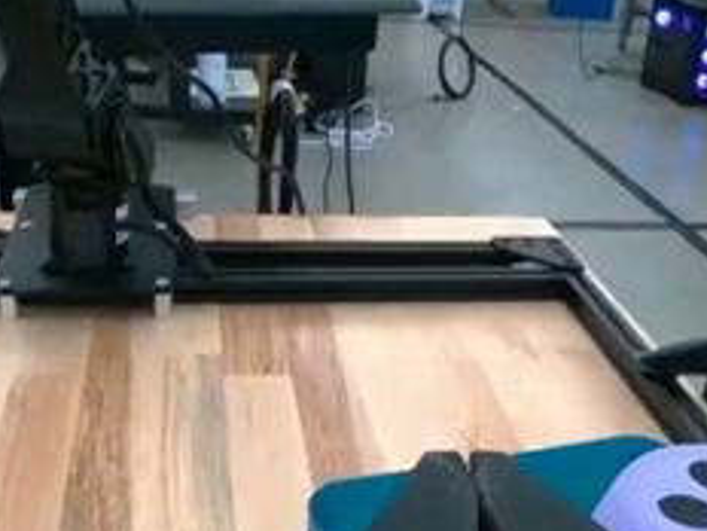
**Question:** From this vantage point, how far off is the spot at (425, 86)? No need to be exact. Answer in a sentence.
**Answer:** It's 485cm away.

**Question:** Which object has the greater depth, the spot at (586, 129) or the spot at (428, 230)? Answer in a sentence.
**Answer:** The spot at (586, 129) is the more distant one.

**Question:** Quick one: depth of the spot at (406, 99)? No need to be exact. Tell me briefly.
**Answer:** About 460cm from the camera.

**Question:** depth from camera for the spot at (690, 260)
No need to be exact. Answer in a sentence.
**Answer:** I'd estimate 307cm.

